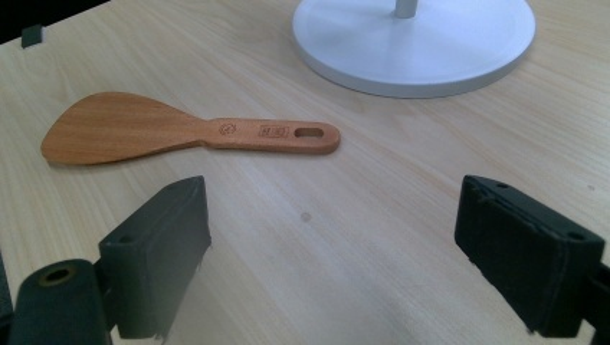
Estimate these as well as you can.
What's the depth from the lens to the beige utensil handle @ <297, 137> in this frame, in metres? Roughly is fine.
The depth is 0.21 m.

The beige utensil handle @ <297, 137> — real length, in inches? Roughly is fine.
Somewhere around 4 in.

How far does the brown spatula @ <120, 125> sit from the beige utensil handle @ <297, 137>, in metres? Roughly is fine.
My estimate is 0.14 m.

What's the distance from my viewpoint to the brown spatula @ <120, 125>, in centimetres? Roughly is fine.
24 cm, roughly.

